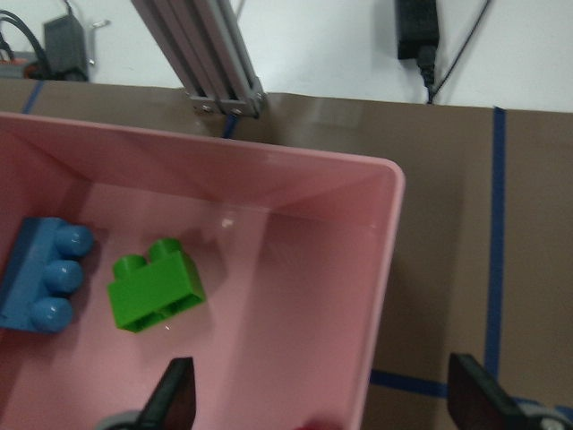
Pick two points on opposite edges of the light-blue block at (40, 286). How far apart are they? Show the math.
True size ≈ 9.3 cm
Edges: (28, 329), (60, 218)
Size in pixels = √((60 - 28)² + (329 - 218)²) = 116 px
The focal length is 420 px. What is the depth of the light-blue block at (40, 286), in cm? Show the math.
Distance = focal length · true size / size in pixels = 420 · 9.3 / 116 = 33.7 cm
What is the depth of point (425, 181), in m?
0.349
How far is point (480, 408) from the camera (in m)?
0.120
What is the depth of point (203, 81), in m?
0.365
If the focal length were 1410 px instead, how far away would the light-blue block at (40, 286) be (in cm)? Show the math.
Distance = focal length · true size / size in pixels = 1410 · 9.3 / 116 = 113.0 cm
